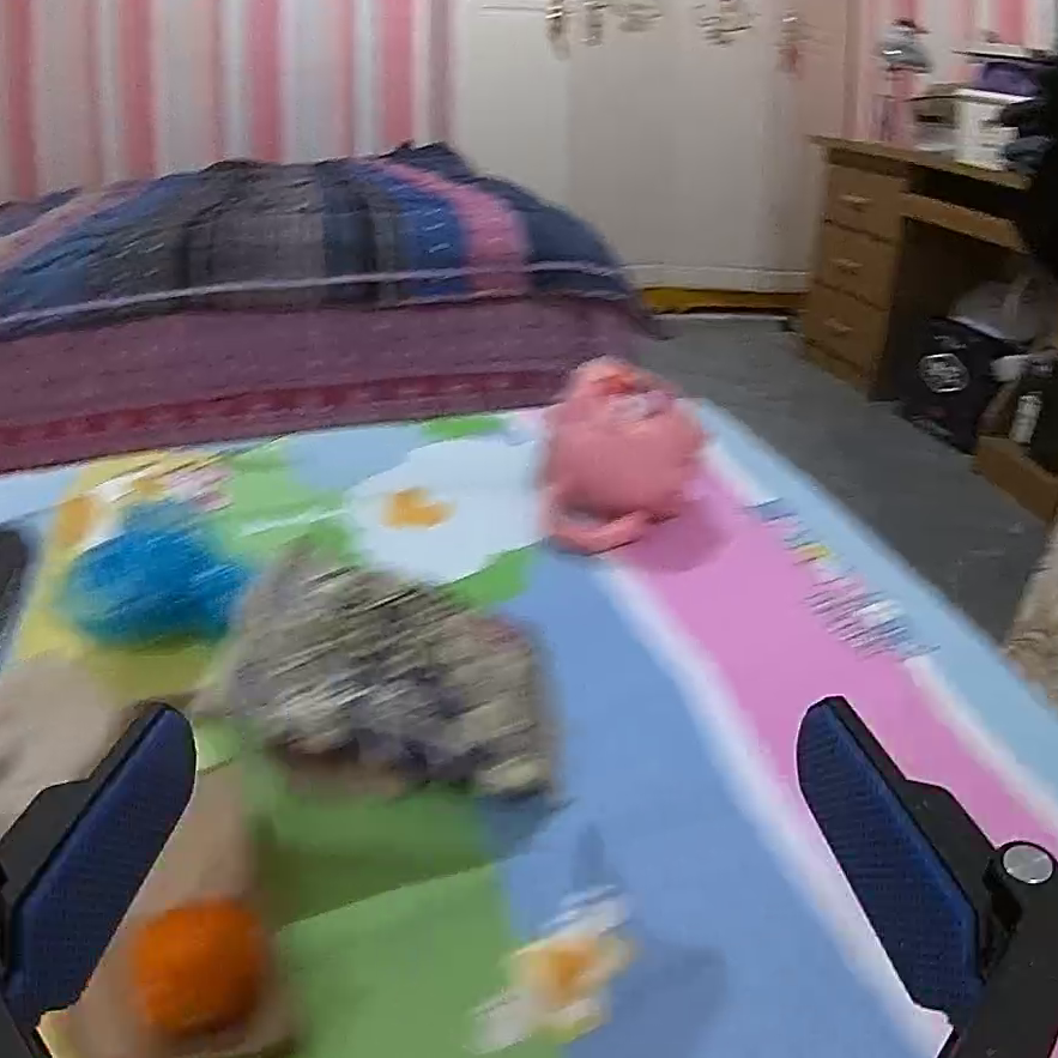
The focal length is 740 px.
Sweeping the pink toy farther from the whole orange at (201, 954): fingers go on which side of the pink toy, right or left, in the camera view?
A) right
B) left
B
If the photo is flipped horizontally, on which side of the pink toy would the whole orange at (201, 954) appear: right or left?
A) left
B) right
B
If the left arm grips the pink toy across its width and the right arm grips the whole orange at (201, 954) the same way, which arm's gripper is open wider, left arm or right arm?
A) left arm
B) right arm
A
